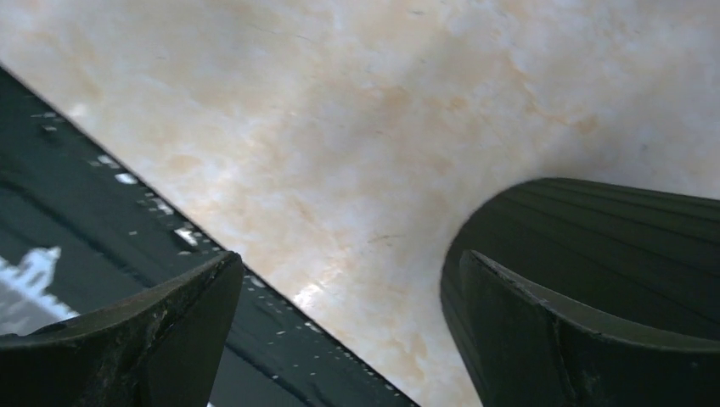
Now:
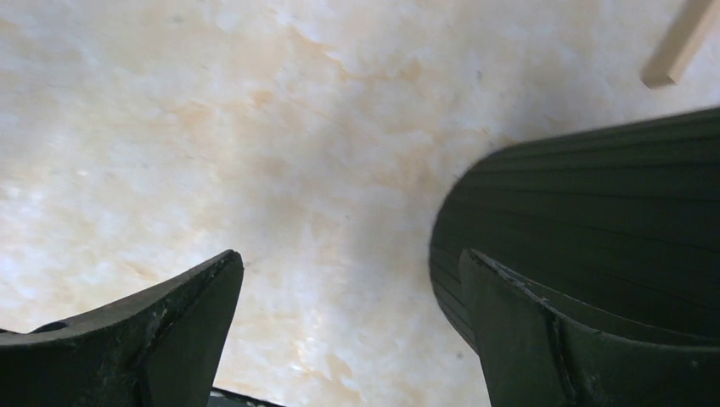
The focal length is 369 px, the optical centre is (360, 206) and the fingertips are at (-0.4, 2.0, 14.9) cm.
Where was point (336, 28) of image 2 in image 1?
[543, 65]
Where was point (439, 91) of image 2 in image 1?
[602, 149]
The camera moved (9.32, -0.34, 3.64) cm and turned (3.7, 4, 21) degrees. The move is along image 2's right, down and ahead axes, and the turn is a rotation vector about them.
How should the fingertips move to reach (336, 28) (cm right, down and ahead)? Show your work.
Same point in image 1: (543, 65)
Lens distortion: small
With the camera's turn undone = (543, 65) rotated by (-3.7, -4, -21) degrees = (454, 46)
Parallax in x = 454 - 336 = 118 px
Pixels from centre = 454 - 360 = 94 px
Depth = (focal length * move right - pixels from centre * move ahead) / parallax = (369 * 9.32 - 94 * 3.64) / 118 = (3439.08 - 342.16) / 118 = 3096.92 / 118 = 26.2 cm
Right of the camera = (x - centre x) * depth / focal length = (336 - 360) * 26.2 / 369 = -1.7 cm
Down from the camera = (y - centre y) * depth / focal length = (28 - 206) * 26.2 / 369 = -12.6 cm
Offset = (right, down, depth) - fingertips = (-1.7, -12.6, 26.2) - (-0.4, 2.0, 14.9) = (-1.3, -14.6, 11.3) cm
Between the fingers? no
